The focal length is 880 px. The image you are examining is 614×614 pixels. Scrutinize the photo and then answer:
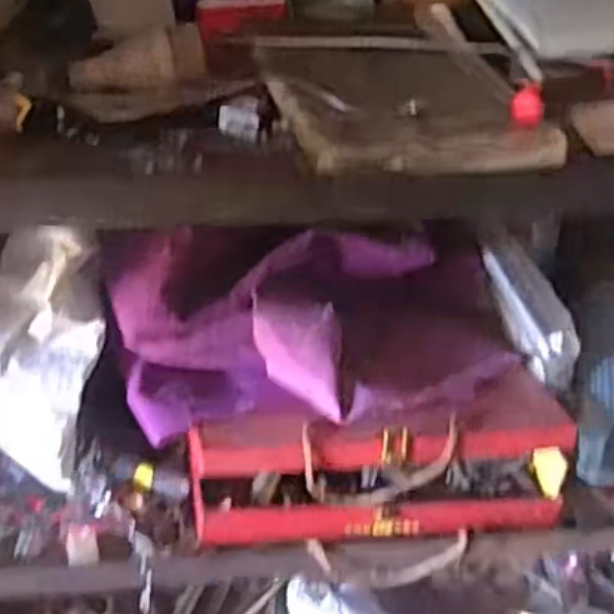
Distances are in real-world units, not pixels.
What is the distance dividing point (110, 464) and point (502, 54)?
0.532m

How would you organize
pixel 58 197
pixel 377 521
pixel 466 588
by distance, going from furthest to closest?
pixel 466 588, pixel 377 521, pixel 58 197

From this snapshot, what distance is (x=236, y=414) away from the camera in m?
0.873

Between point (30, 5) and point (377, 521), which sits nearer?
point (30, 5)

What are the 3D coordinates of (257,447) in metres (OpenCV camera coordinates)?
(-0.052, 0.141, 0.876)

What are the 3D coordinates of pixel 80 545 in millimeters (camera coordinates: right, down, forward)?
(-215, 226, 804)

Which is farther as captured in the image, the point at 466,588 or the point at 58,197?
the point at 466,588

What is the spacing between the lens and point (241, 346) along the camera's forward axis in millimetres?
858

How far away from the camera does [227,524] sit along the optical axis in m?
0.863

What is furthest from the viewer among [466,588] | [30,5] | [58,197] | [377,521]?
[466,588]

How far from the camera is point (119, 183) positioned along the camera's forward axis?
24.51 inches

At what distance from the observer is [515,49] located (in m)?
0.788

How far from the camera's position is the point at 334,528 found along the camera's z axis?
2.889 feet

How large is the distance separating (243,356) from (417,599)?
1.891 feet

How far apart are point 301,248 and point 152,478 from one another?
0.273 metres

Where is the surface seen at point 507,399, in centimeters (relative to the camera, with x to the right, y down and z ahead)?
(19.9, 9.6, 92.0)

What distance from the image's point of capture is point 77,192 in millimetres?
602

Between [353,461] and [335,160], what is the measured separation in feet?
1.028

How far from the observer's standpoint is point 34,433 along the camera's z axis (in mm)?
809

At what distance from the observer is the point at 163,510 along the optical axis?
856 mm

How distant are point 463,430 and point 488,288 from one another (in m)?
0.235

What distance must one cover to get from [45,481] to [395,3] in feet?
1.877

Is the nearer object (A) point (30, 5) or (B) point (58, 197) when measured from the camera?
(B) point (58, 197)
